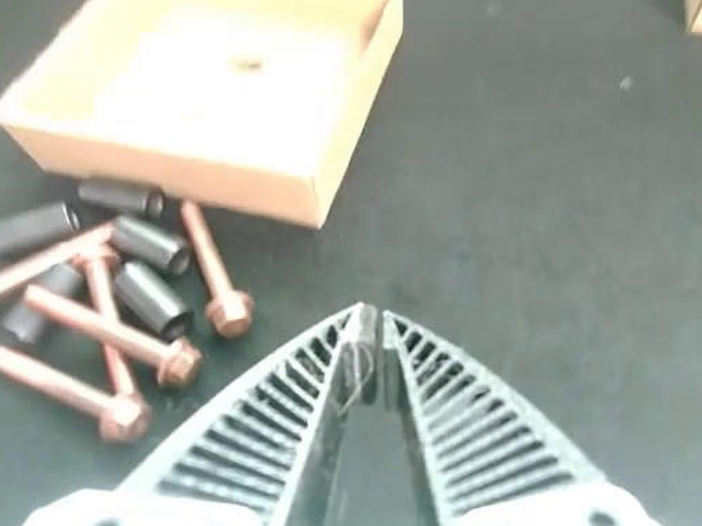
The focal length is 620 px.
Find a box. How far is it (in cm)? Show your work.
Pixel: (351, 127)
Edge pixels: (58, 33), (372, 100)
Span in the image = √((372 − 58)² + (100 − 33)²) = 321 px
Real span ≈ 16.5 cm
Depth = focal length × real span ÷ span in the image = 620 × 16.5 ÷ 321 = 31.9 cm
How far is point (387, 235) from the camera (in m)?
0.30
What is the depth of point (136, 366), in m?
0.27
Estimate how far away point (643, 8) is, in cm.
40.1
